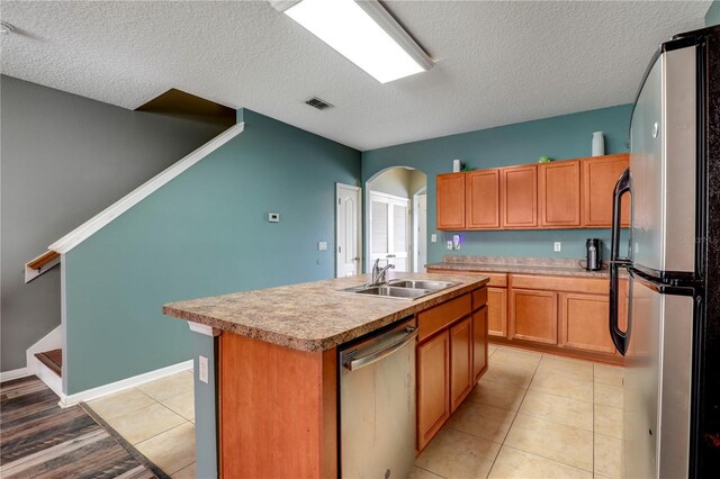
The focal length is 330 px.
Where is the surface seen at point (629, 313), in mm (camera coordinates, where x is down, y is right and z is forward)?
(290, 1059, 1284)

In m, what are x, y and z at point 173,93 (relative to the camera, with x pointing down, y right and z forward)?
(-1.78, -2.28, 4.00)

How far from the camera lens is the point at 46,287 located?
3273mm

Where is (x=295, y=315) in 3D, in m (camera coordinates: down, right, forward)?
(0.33, -0.28, 1.41)

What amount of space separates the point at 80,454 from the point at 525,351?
13.1 feet

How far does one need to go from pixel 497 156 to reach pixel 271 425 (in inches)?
170

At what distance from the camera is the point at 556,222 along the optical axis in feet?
12.5

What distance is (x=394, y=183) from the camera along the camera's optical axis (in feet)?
22.5

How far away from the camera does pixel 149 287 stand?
310cm

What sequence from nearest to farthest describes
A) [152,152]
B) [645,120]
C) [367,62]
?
[645,120]
[367,62]
[152,152]

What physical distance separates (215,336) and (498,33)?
2.68 m

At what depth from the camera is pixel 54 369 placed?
2779 mm

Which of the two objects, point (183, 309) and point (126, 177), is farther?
point (126, 177)

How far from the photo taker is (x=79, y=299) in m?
2.63

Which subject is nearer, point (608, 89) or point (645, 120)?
point (645, 120)

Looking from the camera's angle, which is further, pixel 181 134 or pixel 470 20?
pixel 181 134

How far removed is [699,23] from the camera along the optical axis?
7.38 feet

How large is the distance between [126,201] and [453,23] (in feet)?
9.97

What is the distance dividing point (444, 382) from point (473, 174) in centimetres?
307

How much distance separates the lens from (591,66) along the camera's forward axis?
2844mm

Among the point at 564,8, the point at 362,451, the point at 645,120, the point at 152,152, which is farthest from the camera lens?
the point at 152,152

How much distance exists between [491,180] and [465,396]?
2815 mm

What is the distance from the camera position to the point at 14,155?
3.00m
